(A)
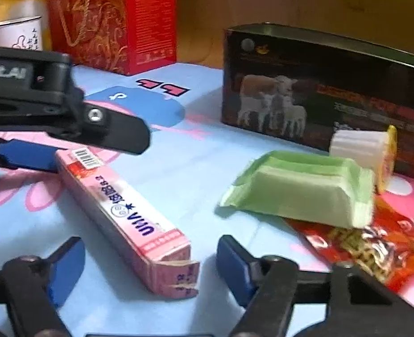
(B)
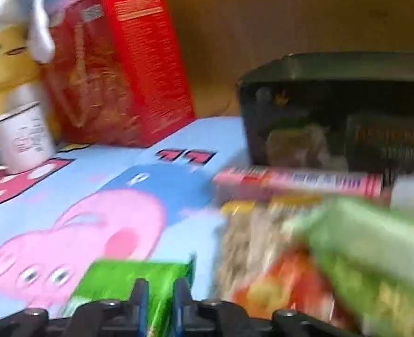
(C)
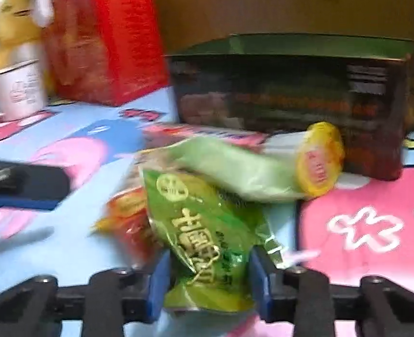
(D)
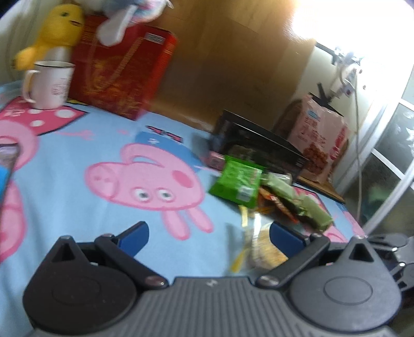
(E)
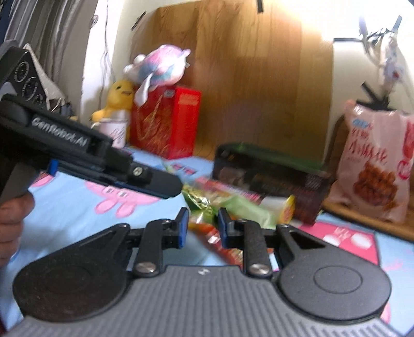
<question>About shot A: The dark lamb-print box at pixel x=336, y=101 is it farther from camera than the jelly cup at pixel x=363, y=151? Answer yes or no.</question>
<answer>yes</answer>
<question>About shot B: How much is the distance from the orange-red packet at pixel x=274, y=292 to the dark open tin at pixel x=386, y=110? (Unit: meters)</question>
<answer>approximately 0.126m</answer>
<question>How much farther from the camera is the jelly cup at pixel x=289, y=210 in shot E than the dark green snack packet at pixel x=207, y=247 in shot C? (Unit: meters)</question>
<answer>0.125m</answer>
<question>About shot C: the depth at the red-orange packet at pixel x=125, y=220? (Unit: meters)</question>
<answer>approximately 0.208m</answer>
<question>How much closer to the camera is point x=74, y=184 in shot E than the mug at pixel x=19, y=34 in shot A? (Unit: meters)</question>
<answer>0.117m</answer>
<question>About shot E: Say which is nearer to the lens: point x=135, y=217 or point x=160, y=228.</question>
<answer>point x=160, y=228</answer>
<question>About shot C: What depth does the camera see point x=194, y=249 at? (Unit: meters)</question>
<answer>approximately 0.133m</answer>
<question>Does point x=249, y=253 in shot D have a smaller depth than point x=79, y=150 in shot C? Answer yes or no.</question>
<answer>yes</answer>
